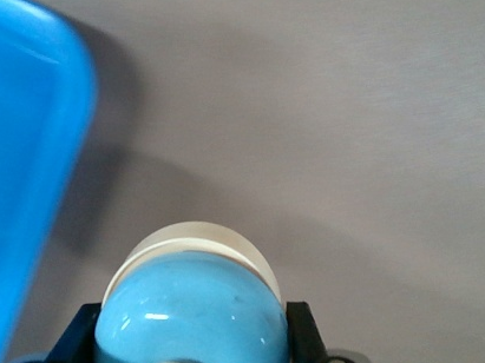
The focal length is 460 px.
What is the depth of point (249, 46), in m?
0.21
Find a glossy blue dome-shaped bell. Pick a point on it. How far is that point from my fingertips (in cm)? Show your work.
Where the fingertips would meet: pixel (194, 321), depth ≈ 16.4 cm
Glossy blue dome-shaped bell: pixel (191, 329), depth ≈ 11.8 cm
Forward = object depth − fingertip depth = 11.8 − 16.4 = -4.6 cm
Right of the fingertips ≈ 0.2 cm
Down from the fingertips ≈ -1.4 cm
Distance = √(forward² + right² + down²) = √((-4.6)² + 0.2² + (-1.4)²) = 4.8 cm
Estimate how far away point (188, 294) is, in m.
0.12
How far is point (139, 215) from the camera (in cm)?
23.6
